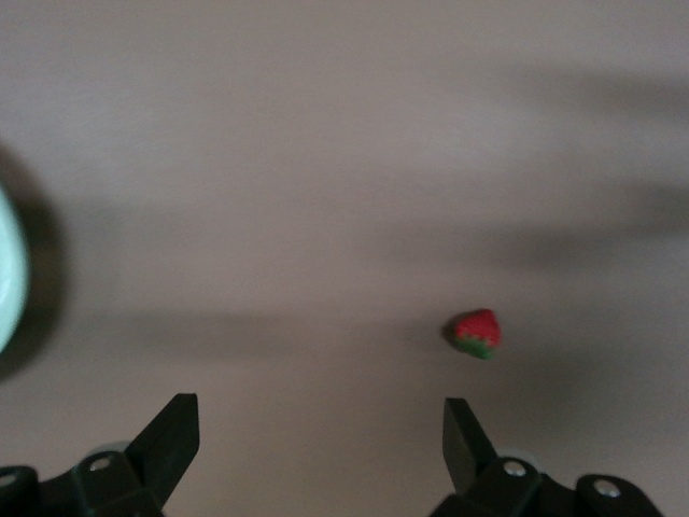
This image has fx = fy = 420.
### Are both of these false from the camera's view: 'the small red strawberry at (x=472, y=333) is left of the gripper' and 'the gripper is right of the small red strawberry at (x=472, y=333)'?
Yes

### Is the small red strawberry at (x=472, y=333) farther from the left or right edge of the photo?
Left

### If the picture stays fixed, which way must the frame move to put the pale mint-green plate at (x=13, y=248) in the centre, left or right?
Left

